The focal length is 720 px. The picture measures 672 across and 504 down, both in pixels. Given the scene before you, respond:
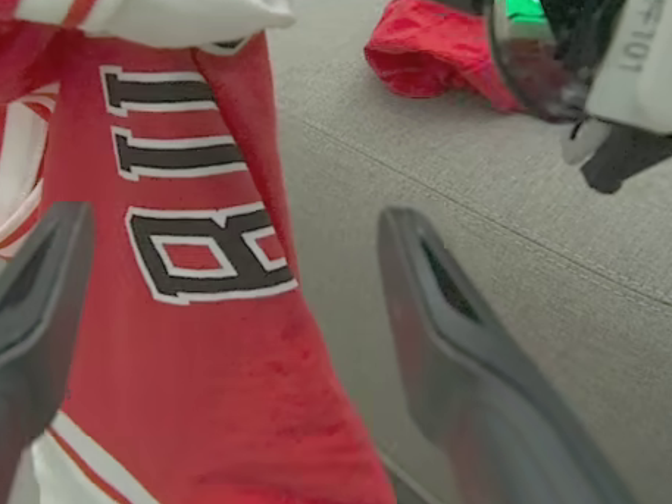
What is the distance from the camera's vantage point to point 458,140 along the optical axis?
48.8 centimetres

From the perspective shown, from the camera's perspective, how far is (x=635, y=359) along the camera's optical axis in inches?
16.40

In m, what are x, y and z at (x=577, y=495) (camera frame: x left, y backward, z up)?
(-0.021, -0.071, -0.022)

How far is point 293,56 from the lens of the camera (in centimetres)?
56.7

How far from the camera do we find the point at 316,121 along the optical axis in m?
0.522

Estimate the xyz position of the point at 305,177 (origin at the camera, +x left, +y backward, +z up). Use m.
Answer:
(0.022, -0.514, 0.054)

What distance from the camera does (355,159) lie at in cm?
50.0

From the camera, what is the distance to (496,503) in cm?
7.6

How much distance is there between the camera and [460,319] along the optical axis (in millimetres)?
90

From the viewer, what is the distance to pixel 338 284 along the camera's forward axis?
513mm

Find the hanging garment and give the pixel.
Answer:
(209, 344)

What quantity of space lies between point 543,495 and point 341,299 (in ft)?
1.455
